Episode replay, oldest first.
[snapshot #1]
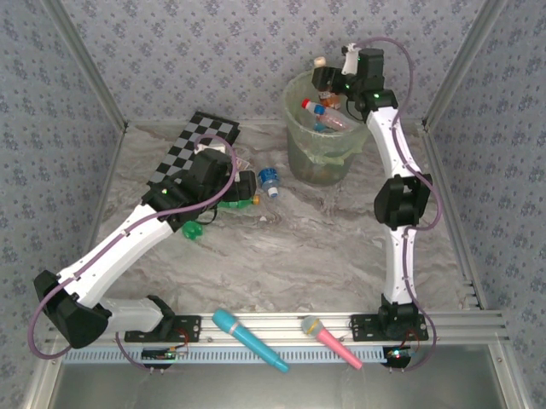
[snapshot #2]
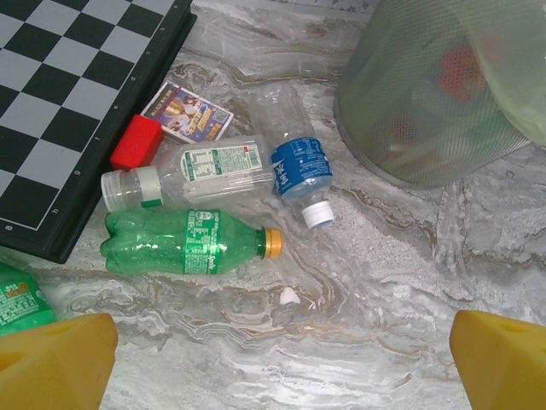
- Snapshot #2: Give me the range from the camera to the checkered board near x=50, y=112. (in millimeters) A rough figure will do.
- approx. 323 millimetres
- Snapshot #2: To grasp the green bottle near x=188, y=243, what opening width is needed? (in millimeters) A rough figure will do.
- approx. 57 millimetres
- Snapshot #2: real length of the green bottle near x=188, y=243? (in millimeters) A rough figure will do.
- approx. 158 millimetres
